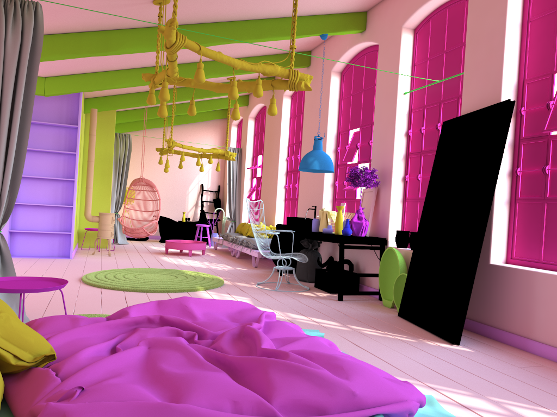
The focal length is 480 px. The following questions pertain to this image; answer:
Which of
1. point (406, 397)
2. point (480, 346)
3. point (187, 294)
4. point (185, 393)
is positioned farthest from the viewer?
point (187, 294)

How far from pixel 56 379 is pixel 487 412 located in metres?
2.30

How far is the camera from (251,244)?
9256mm

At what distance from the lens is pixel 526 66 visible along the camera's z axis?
4.64 metres

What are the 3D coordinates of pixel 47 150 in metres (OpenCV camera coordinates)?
(-3.98, -1.09, 8.29)

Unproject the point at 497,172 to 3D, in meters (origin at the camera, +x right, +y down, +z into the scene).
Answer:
(1.94, -0.36, 4.27)

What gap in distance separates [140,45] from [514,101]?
4386mm

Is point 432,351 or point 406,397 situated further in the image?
point 432,351

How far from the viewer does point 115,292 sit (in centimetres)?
564

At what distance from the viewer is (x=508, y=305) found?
4414 millimetres

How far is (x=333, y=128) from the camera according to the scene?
826cm

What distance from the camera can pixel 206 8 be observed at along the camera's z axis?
5.83 m

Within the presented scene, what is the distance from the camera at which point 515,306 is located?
434 centimetres

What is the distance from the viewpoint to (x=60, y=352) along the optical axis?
2.24m

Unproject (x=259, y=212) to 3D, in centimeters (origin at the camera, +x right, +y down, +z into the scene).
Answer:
(-49, -5, 1219)

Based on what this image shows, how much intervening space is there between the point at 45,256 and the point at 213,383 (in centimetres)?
775

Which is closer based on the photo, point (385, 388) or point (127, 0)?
point (385, 388)

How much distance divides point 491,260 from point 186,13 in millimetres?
4463

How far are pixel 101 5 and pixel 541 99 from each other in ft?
14.9

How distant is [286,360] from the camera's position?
2.02m

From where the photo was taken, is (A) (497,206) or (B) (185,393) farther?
(A) (497,206)

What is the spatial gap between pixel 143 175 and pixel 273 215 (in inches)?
211

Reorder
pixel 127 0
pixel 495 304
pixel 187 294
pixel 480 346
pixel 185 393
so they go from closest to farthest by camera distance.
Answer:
pixel 185 393
pixel 480 346
pixel 495 304
pixel 127 0
pixel 187 294
